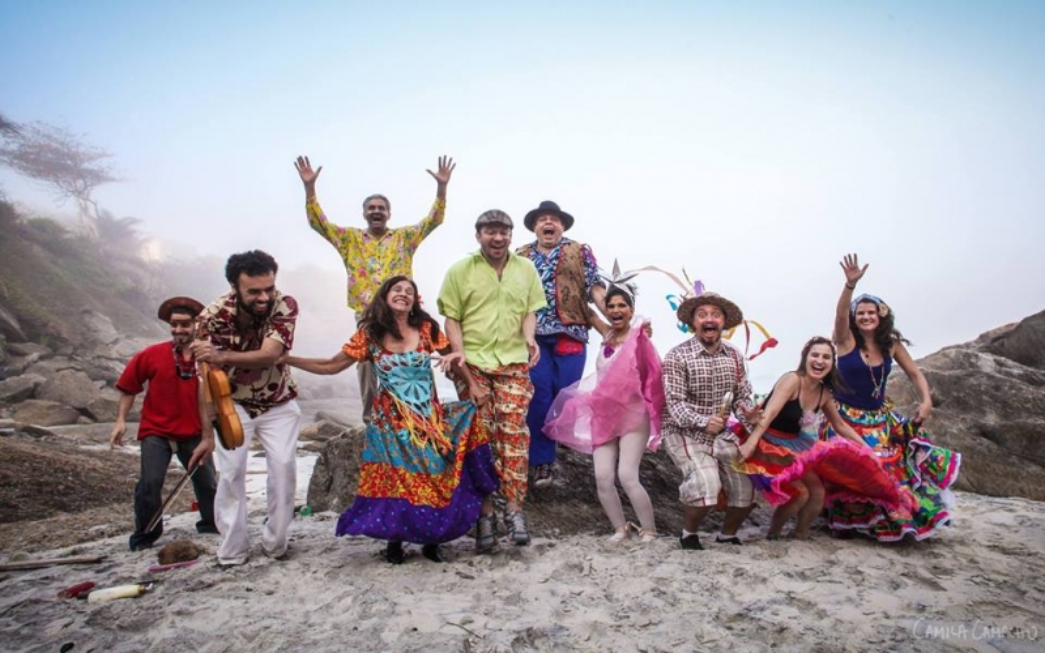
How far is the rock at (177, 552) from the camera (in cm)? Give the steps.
Endpoints: (156, 556), (204, 549)
Physical span ~ 33.8 cm
Span in pixels = sqrt((204 - 156)**2 + (556 - 549)**2) = 49 px
Focal length ~ 590 px
Depth = focal length * physical span / span in pixels = 590 * 33.8 / 49 = 407.0 cm
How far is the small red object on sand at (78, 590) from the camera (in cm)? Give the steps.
Endpoints: (58, 596), (95, 582)
Physical span ~ 23.6 cm
Span in pixels = sqrt((95 - 58)**2 + (596 - 582)**2) = 40 px
Depth = focal length * physical span / span in pixels = 590 * 23.6 / 40 = 348.1 cm
